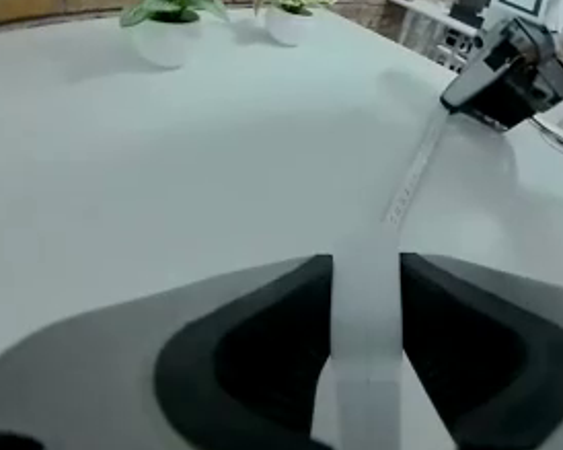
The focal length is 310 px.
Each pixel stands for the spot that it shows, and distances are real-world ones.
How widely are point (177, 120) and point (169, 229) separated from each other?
3.32 inches

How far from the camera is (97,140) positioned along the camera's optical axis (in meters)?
0.172

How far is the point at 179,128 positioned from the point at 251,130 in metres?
0.050

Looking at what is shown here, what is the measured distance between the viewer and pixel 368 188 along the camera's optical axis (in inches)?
7.54

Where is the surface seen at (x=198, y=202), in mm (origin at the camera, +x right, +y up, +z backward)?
(-44, 11, -170)

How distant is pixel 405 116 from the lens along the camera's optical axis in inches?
10.75

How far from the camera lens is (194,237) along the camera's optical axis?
15.8 centimetres

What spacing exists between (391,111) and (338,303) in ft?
0.734

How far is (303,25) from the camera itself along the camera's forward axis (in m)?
0.317

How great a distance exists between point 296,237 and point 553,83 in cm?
32.0

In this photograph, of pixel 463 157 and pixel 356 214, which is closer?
pixel 356 214

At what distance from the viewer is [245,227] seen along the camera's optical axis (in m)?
0.167

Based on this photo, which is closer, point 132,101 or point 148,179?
point 148,179

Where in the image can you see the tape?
(416, 179)

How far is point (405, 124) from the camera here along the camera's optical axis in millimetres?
260

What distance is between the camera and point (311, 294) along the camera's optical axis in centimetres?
10.3

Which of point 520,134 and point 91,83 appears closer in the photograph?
point 91,83

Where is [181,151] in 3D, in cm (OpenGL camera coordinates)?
(-6.1, 4.2, -18.7)
